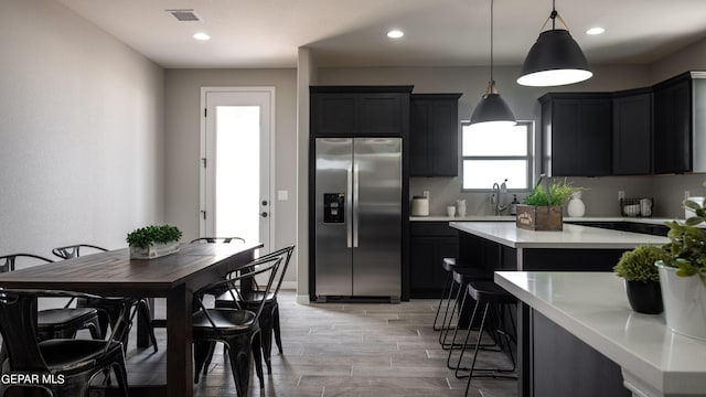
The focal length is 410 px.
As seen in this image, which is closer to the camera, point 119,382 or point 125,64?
point 119,382

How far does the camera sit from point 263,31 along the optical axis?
413 centimetres

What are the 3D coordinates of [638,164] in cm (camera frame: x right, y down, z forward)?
(331, -39, 478)

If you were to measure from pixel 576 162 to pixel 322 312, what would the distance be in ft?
11.3

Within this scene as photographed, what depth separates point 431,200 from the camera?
5309 mm

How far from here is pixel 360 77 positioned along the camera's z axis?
5.30 meters

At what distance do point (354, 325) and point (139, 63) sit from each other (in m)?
3.85

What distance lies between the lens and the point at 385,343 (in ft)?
10.6

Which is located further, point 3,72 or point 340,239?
point 340,239

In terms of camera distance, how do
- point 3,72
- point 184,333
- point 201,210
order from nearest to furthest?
1. point 184,333
2. point 3,72
3. point 201,210

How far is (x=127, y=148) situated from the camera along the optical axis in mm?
4555

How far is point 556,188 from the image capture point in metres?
2.99

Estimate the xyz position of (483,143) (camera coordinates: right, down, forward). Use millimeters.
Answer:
(1690, -706, 5324)

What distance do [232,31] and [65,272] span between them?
2.95 m

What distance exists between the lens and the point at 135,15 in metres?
3.78

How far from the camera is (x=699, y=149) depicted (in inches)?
165

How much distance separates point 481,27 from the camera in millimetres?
4055

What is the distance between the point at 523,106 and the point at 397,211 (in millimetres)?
2222

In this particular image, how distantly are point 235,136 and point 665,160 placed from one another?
5.04m

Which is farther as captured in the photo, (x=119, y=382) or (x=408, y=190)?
(x=408, y=190)

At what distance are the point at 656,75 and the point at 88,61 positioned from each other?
6.36 meters

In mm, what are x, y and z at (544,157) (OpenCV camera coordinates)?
(2382, -515, 5125)

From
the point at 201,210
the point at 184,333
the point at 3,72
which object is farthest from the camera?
the point at 201,210
